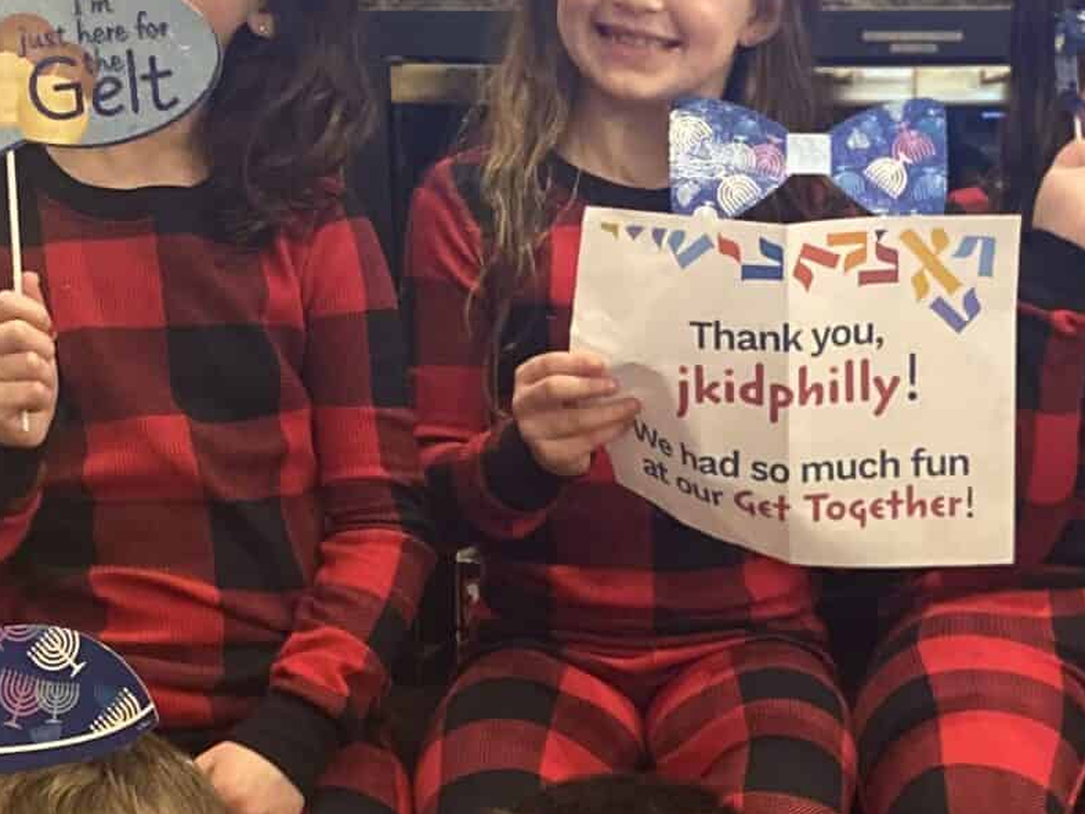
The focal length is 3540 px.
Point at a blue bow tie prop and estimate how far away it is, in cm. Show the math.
Position in the image: (843, 155)
Edges: (666, 155), (950, 158)
Size in the image = sqrt((950 - 666)^2 + (158 - 155)^2) = 284 px
Physical size: about 14.0 cm
Depth = focal length * physical size / size in the image = 3540 * 14.0 / 284 = 174.5 cm
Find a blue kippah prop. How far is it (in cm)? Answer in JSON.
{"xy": [15, 704], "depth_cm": 144.8}
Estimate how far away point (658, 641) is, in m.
1.847
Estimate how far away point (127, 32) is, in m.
1.715
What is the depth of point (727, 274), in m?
1.731
